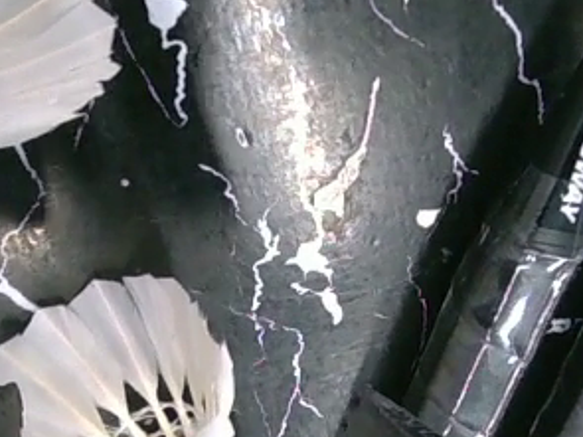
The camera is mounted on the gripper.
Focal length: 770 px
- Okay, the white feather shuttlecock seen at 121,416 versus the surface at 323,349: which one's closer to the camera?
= white feather shuttlecock seen at 121,416
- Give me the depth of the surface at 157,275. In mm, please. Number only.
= 190
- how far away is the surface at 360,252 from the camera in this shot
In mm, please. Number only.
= 201
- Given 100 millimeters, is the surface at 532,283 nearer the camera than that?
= no
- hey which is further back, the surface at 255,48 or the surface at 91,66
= surface at 255,48
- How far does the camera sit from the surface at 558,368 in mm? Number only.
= 228
